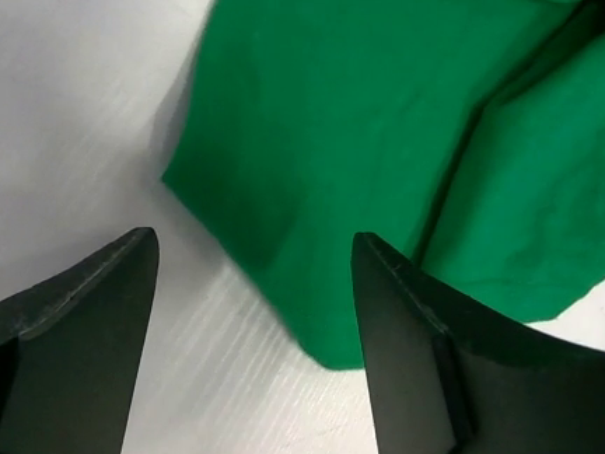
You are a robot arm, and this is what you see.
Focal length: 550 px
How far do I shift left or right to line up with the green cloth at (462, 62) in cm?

7.5cm right

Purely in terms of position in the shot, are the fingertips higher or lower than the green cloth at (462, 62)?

lower

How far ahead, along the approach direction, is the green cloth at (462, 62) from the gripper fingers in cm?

8.0cm

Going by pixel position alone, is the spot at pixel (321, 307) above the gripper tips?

no

